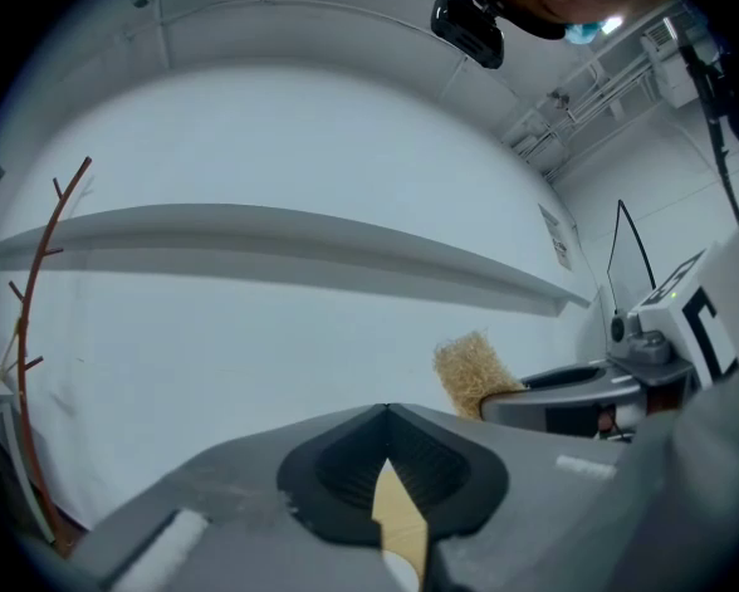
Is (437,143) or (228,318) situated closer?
(228,318)

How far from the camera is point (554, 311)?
94.4 centimetres

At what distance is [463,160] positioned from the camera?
0.74 m

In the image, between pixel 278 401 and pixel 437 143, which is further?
pixel 437 143

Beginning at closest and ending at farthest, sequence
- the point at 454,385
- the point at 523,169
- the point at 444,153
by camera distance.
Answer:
the point at 454,385 < the point at 444,153 < the point at 523,169

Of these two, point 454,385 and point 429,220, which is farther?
point 429,220

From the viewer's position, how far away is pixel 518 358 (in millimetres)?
740

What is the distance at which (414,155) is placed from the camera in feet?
2.10

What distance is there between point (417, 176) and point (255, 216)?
548mm

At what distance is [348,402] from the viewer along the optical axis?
1.681 feet

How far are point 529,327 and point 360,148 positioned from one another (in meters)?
1.15

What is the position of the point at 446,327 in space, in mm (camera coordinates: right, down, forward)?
(287, 115, 663)

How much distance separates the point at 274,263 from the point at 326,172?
1.017ft

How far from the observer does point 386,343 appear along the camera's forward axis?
0.59 metres

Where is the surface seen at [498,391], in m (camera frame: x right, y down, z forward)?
(0.101, 0.074, 0.120)

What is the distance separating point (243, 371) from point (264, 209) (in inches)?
17.54

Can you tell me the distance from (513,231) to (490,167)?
0.42 metres

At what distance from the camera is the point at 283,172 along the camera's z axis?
0.47 metres

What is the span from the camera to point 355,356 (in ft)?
1.81

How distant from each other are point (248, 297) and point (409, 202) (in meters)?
0.56

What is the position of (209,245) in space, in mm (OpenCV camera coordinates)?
(-505, -164, 496)

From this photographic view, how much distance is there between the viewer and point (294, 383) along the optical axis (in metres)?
0.48

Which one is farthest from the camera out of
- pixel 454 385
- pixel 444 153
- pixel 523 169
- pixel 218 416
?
pixel 523 169
